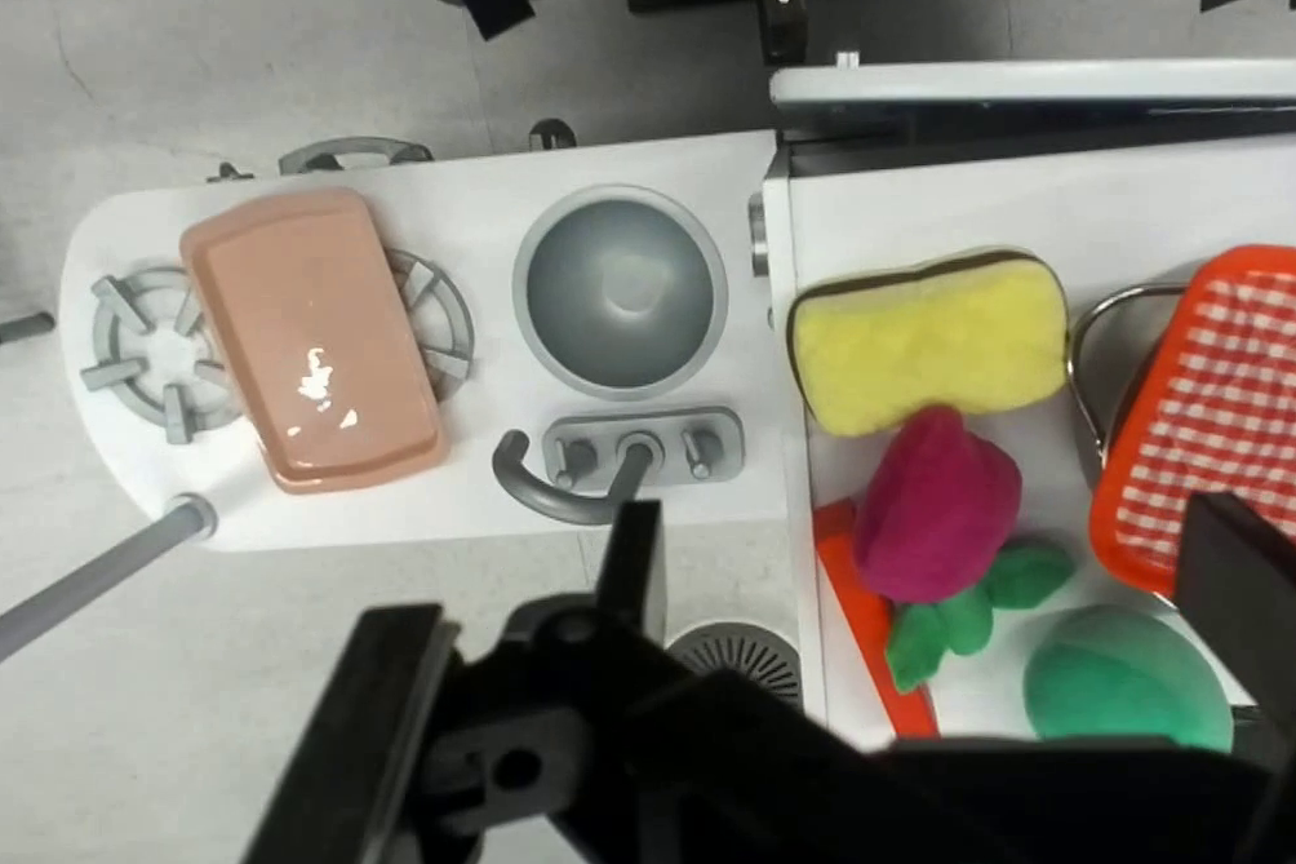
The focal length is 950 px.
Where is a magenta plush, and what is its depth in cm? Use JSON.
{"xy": [939, 505], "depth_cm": 28.8}
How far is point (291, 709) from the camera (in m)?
1.443
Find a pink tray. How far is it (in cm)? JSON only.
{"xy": [306, 277], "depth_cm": 71.5}
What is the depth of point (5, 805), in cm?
153.9
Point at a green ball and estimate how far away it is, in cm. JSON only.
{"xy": [1126, 678], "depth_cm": 31.6}
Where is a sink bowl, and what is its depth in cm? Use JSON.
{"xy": [622, 298], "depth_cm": 75.9}
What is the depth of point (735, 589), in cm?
127.1
